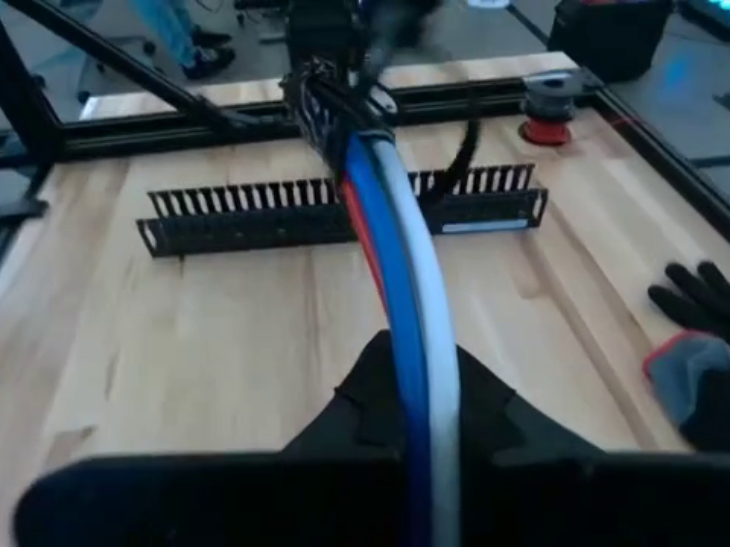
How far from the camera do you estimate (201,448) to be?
0.350 meters

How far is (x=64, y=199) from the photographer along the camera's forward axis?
567mm

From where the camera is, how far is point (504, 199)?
48.5 centimetres

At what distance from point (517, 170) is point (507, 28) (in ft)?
10.376

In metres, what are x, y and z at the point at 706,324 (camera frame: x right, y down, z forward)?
(0.278, 0.041, 0.395)

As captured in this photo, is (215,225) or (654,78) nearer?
(215,225)

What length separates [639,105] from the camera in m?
2.411

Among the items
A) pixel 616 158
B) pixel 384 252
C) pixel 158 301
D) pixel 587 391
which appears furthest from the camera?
pixel 616 158

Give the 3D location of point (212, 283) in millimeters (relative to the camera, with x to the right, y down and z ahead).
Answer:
(-144, 9, 466)

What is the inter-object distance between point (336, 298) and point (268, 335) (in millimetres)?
69

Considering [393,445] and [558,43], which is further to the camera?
[558,43]

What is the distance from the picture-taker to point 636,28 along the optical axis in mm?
2402

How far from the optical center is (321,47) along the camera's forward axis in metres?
0.557

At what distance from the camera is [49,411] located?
37.5cm

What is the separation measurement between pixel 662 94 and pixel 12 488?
9.753 ft

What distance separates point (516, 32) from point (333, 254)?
319.4 centimetres

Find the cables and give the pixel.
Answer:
[394,260]

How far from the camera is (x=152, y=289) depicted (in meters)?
0.462
